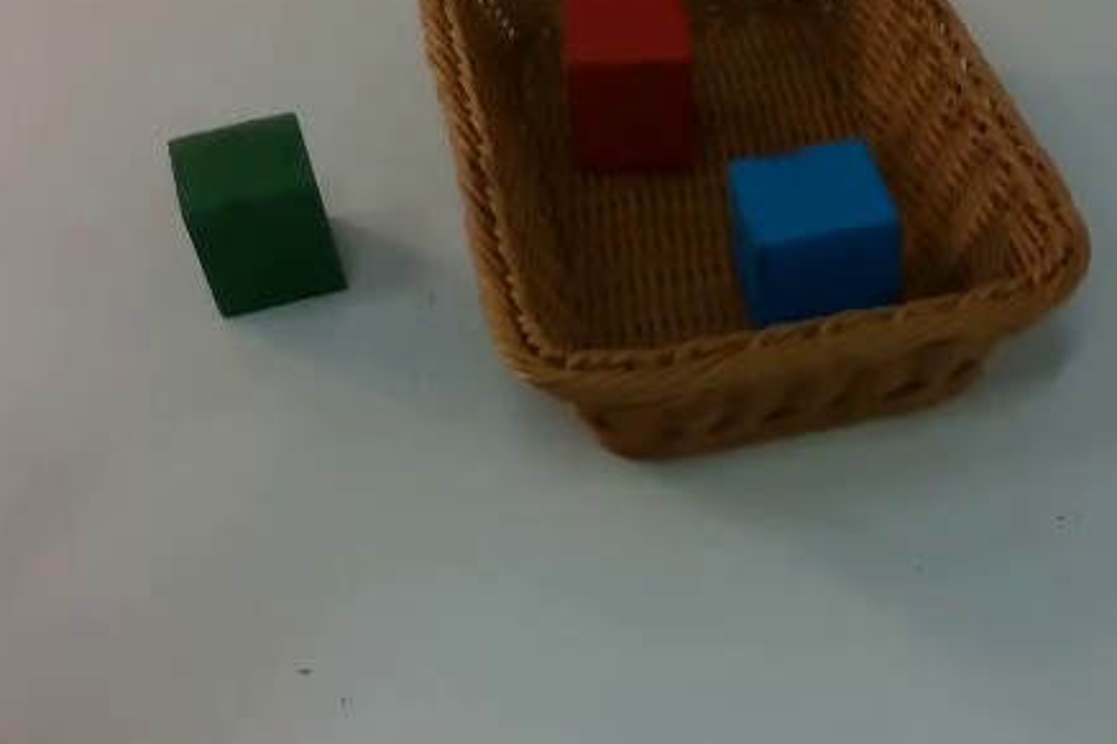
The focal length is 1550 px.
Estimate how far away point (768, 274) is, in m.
0.524
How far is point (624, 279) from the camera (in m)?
0.584
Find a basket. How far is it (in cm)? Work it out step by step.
Pixel: (775, 387)
Edge pixels: (462, 207), (1005, 90)
Apparent span = √((1005 - 462)² + (207 - 90)²) = 555 px
Real span ≈ 19.7 cm
Depth = focal length × real span / apparent span = 1550 × 19.7 / 555 = 55.0 cm
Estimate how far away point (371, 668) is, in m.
0.484
